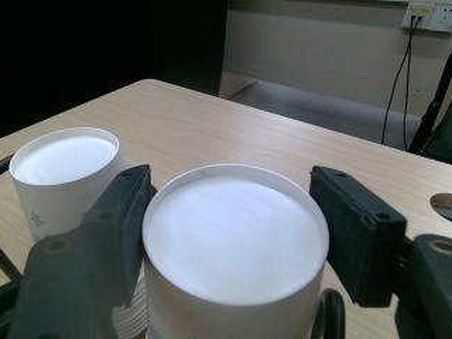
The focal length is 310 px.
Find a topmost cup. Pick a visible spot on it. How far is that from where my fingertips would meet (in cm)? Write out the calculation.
Where the fingertips would meet: pixel (228, 187), depth ≈ 11.2 cm
Topmost cup: pixel (235, 245), depth ≈ 8.0 cm
Forward = object depth - fingertip depth = 8.0 - 11.2 = -3.2 cm
Right of the fingertips ≈ -0.1 cm
Down from the fingertips ≈ 1.3 cm
Straight-line distance = sqrt(forward^2 + right^2 + down^2) = sqrt((-3.2)^2 + (-0.1)^2 + 1.3^2) = 3.5 cm
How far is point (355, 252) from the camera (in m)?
0.08
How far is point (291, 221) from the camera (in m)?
0.09
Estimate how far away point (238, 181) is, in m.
0.10
